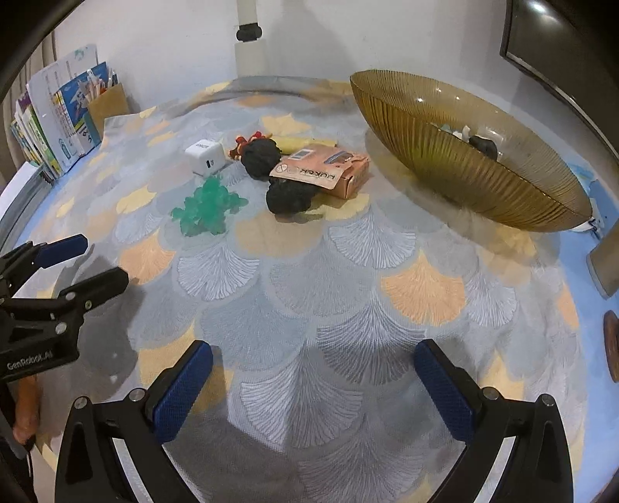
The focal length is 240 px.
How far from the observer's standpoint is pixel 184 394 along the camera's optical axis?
76 millimetres

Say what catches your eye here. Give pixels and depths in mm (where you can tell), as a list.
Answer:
- white post (251, 45)
- orange box (329, 174): 148 mm
- green toy (207, 207): 154 mm
- brown box (108, 108)
- dark screen (561, 50)
- white Anker charger (205, 156): 176 mm

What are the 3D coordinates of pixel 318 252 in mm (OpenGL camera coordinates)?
(4, 12, -144)

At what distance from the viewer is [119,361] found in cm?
10.3

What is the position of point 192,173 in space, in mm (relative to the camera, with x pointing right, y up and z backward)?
(-116, 97, -198)

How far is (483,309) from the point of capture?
0.393 feet

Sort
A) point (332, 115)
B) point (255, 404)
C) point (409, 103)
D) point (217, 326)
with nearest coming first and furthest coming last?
point (255, 404) → point (217, 326) → point (409, 103) → point (332, 115)

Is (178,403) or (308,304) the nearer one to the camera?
(178,403)

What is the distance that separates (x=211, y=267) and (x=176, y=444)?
107mm

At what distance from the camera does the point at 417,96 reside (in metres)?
0.210

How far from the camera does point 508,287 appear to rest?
0.417 feet

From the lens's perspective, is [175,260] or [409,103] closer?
[175,260]

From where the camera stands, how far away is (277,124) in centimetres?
23.8

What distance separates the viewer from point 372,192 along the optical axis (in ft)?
0.572

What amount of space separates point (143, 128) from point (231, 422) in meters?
0.491

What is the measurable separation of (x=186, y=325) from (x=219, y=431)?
0.061 metres

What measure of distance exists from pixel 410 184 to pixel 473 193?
0.069 meters

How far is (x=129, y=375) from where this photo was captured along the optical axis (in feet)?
0.328
